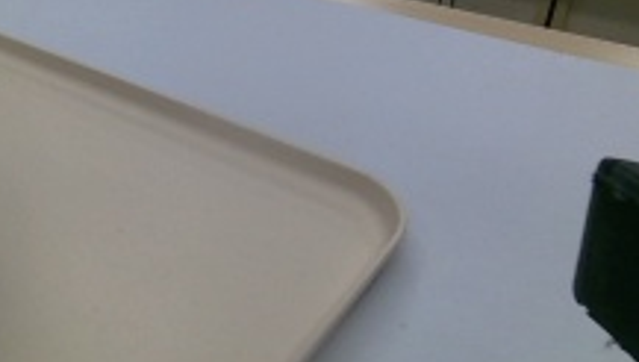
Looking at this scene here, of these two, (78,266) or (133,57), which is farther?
(133,57)

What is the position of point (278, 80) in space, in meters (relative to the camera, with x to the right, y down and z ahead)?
(-0.026, -0.060, 0.381)

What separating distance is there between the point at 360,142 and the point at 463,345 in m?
0.129

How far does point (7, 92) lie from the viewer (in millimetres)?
334

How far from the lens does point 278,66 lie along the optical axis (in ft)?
1.302

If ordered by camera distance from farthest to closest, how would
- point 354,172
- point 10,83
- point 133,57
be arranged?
point 133,57
point 10,83
point 354,172

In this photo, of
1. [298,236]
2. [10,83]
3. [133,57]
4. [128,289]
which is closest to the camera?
[128,289]

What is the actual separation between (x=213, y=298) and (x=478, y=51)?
11.37 inches

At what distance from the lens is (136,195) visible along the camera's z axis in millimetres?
271

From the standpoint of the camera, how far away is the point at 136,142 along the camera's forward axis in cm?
30.4

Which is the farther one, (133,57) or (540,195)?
(133,57)

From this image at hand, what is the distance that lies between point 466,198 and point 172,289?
0.461 ft

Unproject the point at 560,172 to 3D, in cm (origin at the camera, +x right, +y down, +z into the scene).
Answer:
(11.2, -0.5, 32.8)

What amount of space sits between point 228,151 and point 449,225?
0.104 metres

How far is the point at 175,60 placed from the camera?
1.286 ft

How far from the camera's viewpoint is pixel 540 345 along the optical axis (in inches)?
9.17

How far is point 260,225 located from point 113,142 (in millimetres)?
92

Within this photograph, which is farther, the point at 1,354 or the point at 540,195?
the point at 540,195

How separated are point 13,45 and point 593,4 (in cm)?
144.0

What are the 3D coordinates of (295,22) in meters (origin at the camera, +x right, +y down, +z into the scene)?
(-0.018, -0.115, 0.462)

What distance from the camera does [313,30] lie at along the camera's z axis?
450 millimetres

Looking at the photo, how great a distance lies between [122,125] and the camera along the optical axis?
1.037ft

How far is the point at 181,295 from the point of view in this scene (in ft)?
0.745
